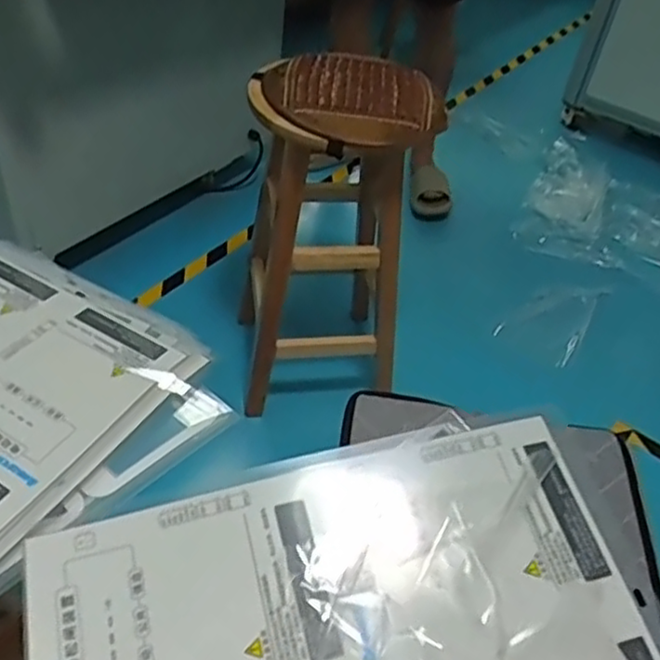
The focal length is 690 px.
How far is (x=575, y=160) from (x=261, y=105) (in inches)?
51.78

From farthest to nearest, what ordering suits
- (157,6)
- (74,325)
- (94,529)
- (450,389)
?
(450,389) > (157,6) > (74,325) > (94,529)

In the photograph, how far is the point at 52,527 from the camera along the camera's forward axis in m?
0.454

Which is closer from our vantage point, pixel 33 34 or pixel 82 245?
pixel 33 34

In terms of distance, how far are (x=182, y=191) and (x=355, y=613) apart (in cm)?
164.2

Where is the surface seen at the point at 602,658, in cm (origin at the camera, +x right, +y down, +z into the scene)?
(16.4, 19.8, 41.7)

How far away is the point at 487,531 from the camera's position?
0.465 meters

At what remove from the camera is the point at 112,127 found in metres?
1.621

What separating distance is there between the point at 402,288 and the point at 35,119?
38.23 inches

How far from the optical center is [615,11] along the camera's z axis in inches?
83.31

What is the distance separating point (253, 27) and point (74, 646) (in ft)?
5.077

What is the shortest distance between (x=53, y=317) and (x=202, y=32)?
1.171 meters

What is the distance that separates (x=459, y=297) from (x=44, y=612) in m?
1.580

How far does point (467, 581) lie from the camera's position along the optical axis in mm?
445

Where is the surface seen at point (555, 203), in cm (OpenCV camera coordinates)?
(64.7, -36.4, 198.8)

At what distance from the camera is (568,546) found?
465 mm

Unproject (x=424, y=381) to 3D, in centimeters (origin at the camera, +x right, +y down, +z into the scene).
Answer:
(26.9, 14.7, 197.6)

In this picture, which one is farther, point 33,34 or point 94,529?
point 33,34

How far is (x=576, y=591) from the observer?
0.448m

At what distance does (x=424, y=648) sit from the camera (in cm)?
41.6

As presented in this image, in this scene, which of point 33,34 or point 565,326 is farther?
point 565,326

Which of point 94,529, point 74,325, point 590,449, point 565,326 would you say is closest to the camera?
point 94,529

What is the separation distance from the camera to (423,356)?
1936 millimetres
